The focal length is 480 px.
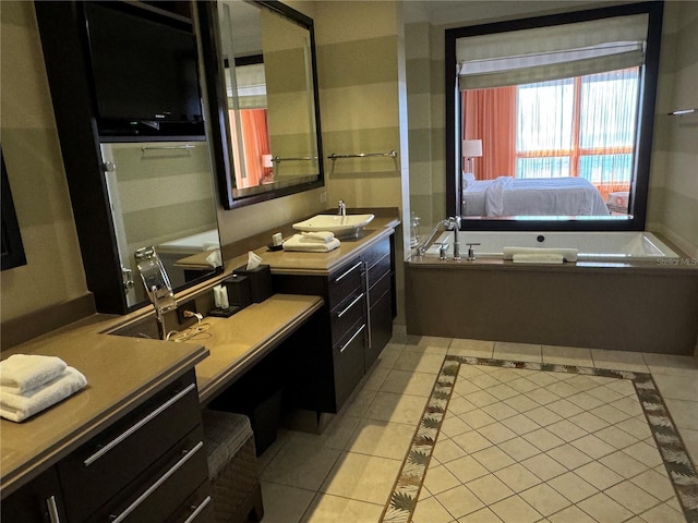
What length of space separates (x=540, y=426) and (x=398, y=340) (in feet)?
4.16

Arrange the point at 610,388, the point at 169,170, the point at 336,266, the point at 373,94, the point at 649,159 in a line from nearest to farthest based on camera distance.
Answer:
the point at 169,170 → the point at 336,266 → the point at 610,388 → the point at 373,94 → the point at 649,159

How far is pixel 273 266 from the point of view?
2254 mm

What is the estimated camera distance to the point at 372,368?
304cm

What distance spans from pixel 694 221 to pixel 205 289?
10.2 ft

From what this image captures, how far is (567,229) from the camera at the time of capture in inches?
171

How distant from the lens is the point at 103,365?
49.3 inches

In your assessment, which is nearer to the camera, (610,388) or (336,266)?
(336,266)

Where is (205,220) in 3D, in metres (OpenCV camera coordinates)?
(-0.63, -0.18, 2.12)

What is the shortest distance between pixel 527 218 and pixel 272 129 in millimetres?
2726

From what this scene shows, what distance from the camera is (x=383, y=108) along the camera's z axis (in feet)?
10.6

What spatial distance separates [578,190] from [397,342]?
3.26 meters

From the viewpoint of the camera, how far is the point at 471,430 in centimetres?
237

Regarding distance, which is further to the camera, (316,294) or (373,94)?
(373,94)

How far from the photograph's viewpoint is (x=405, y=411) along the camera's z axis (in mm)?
2564

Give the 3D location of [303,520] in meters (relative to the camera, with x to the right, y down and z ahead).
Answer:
(-0.17, 1.00, 1.86)

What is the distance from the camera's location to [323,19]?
3.21 m

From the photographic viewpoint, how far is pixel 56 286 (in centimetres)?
155

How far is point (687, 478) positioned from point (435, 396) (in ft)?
3.83

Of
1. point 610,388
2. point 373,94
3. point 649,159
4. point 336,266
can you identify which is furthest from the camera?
point 649,159

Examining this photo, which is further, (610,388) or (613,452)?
(610,388)

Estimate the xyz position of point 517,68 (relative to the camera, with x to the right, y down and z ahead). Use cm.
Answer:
(148, -170, 423)

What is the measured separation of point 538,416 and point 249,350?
1613 millimetres
